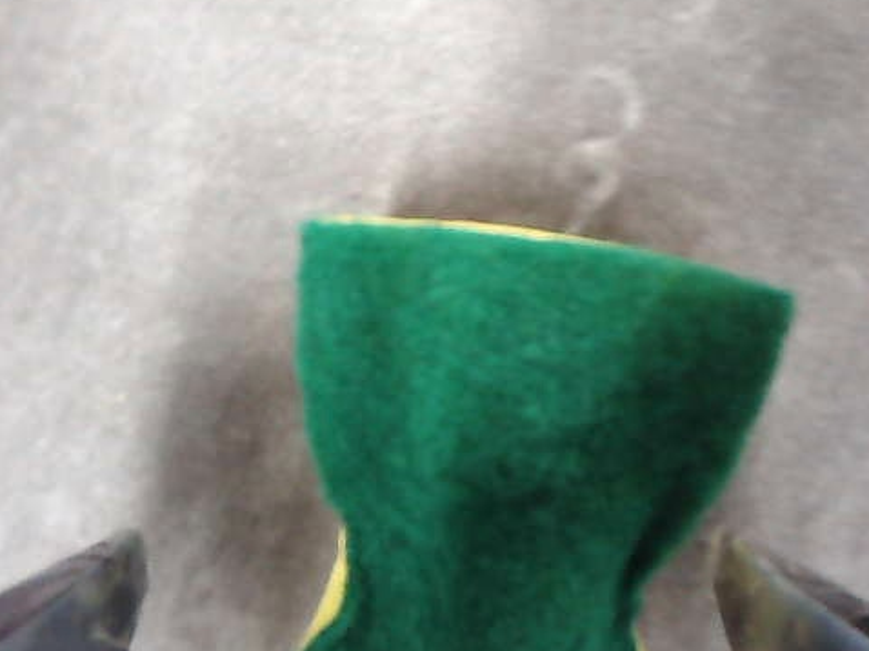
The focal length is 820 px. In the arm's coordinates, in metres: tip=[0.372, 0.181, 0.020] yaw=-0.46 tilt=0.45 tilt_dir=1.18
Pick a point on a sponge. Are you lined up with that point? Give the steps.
Sponge: at (535, 399)
Going straight down, the gripper lands at: (433, 550)
Offset right in the picture ~ 0.013 m
Offset up in the picture ~ 0.022 m
Picture right, in the arm's axes = (cos(yaw), sin(yaw)) = (cos(-0.46), sin(-0.46)) = (0.896, -0.444)
Picture up, in the arm's axes = (-sin(yaw), cos(yaw)) = (0.444, 0.896)
Move = offset right * picture right + offset up * picture up = 0.013 * (0.896, -0.444) + 0.022 * (0.444, 0.896) = (0.021, 0.014) m
Goal = tip + move = (0.372, 0.181) + (0.021, 0.014) = (0.393, 0.195) m
Distance to move = sqrt(0.021**2 + 0.014**2) = 0.025 m
Lined up (within 0.02 m)? 0.025 >= 0.02, so no
